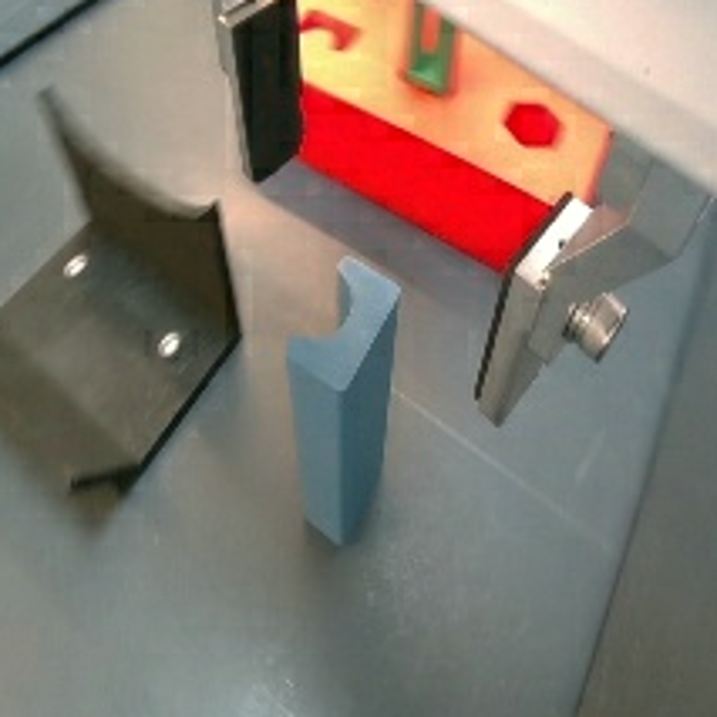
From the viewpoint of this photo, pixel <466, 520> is 0.251 metres away.
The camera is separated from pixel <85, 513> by 0.247 metres.
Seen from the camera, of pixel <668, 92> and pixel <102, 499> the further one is pixel <102, 499>.
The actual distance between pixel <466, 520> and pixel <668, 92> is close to 0.204 metres.
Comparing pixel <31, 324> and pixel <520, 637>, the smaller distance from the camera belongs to pixel <520, 637>.
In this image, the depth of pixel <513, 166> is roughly 0.287 metres.
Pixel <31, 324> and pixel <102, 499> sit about 0.094 metres from each other.
